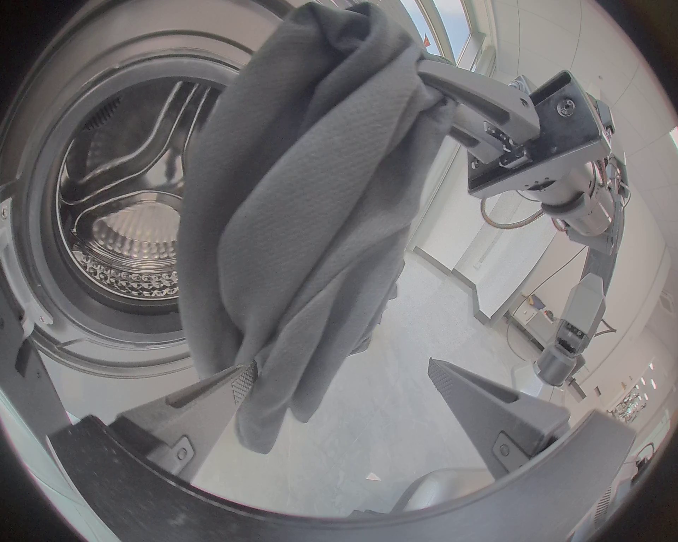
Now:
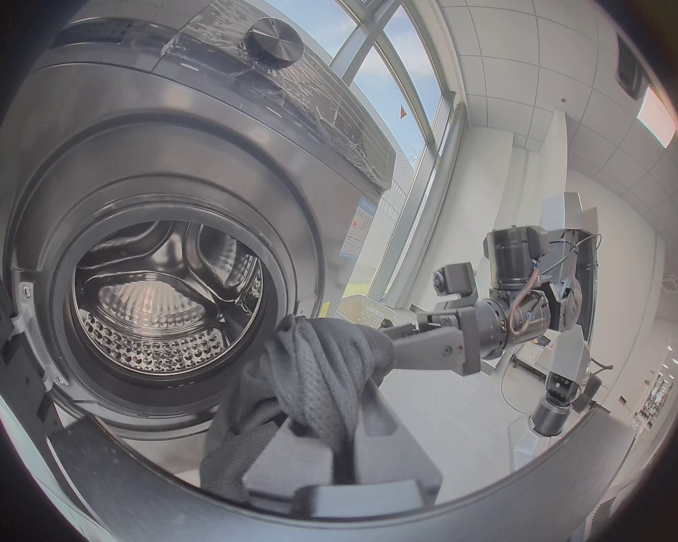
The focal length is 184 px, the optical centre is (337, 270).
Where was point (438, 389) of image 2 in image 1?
[436, 328]
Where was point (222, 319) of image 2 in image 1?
hidden
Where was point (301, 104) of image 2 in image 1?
out of view
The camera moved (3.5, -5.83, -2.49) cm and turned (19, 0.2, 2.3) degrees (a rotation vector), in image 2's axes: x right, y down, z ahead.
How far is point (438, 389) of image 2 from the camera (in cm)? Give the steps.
Same point in image 1: (436, 328)
Lens distortion: too large to triangulate
Estimated depth ≈ 96.2 cm
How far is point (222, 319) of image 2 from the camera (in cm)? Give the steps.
Same point in image 1: hidden, so can't triangulate
Estimated depth ≈ 49.6 cm
